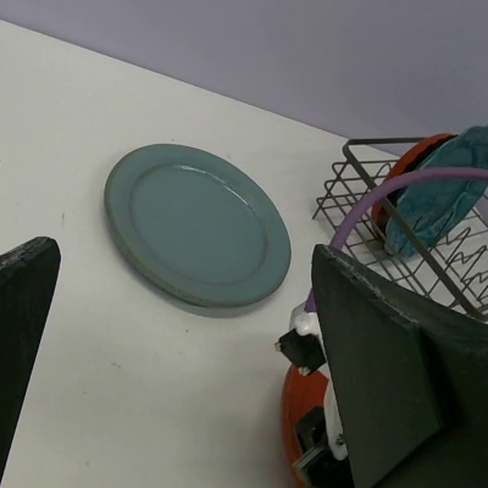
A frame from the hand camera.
What's the z-distance of the teal plate at pixel (x=194, y=225) from the camera?
approx. 52 centimetres

